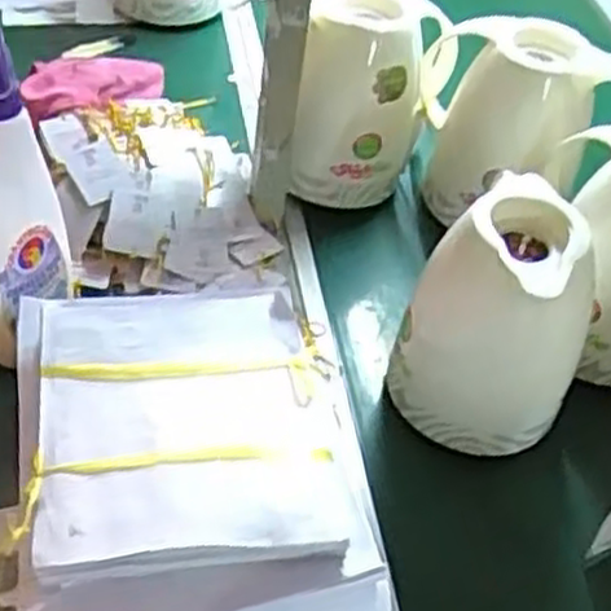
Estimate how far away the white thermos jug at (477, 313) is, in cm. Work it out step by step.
Endpoints: (552, 186), (444, 448)
Real span: about 21.2 cm
Span in pixels = sqrt((552 - 444)^2 + (448 - 186)^2) = 283 px
Focal length: about 960 px
Distance from the camera = focal length * real span / span in pixels = 960 * 21.2 / 283 = 71.9 cm
